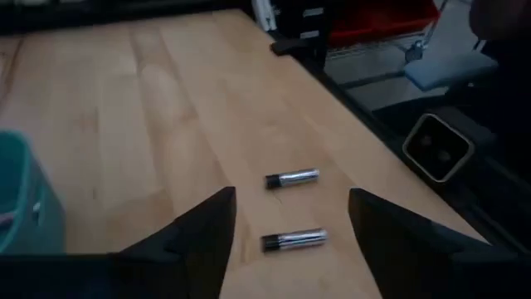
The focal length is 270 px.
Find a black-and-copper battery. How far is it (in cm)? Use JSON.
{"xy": [299, 239], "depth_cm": 18.0}
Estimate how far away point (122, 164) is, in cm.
22.5
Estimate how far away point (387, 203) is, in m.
0.09
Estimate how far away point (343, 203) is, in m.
0.21
